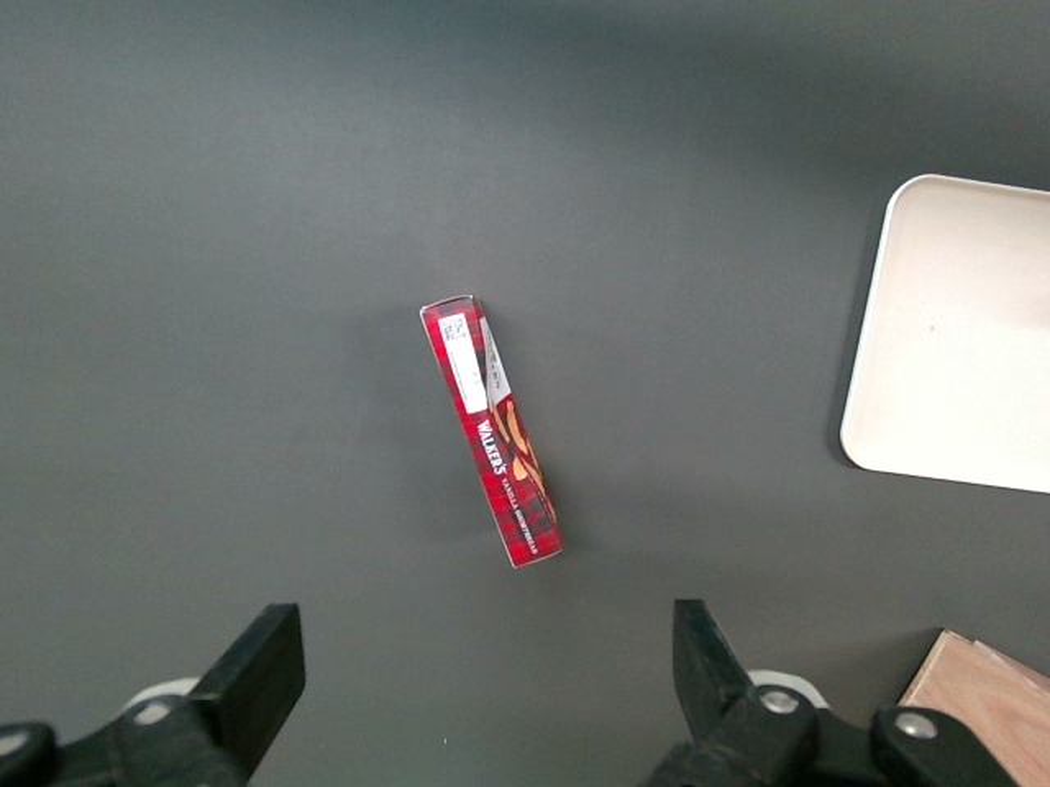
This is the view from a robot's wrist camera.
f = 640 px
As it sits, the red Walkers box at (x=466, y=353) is 107 millimeters tall.
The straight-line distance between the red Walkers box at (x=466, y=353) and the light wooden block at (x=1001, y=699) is 536 millimeters.
